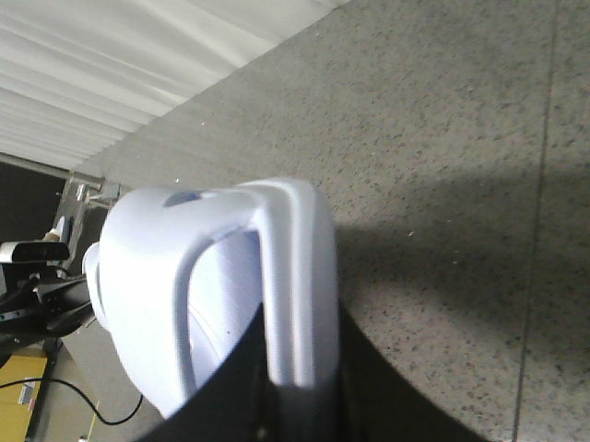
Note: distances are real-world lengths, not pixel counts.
Straight-line distance, the spot at pixel <344, 150> to the spot at pixel <369, 98>: 5.5 centimeters.
Of the spot at pixel <164, 262> and the spot at pixel <369, 98>, the more distant from the viewpoint is the spot at pixel <369, 98>.
From where the picture was taken, the spot at pixel <152, 238> is about 14.6 centimeters away.
In terms of distance to the camera, between the spot at pixel <344, 150> and the spot at pixel <522, 327> the larger belongs to the spot at pixel <344, 150>.
From where the picture was taken, the spot at pixel <381, 107> is about 42.6 centimeters away.
